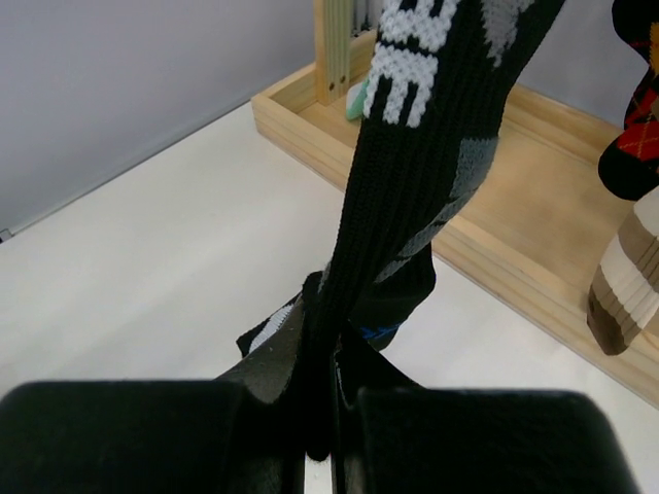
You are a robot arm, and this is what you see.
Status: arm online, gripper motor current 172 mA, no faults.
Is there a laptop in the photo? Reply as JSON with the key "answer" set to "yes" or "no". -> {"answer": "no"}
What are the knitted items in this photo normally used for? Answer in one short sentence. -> They are socks, worn on the feet to keep them warm and comfortable.
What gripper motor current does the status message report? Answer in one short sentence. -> The reported gripper motor current is 172 mA.
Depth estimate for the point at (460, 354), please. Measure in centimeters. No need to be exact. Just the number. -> 34
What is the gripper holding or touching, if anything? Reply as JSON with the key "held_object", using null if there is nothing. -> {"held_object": "black sock with a white and grey pattern"}
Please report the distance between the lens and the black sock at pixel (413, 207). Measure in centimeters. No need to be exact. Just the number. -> 8
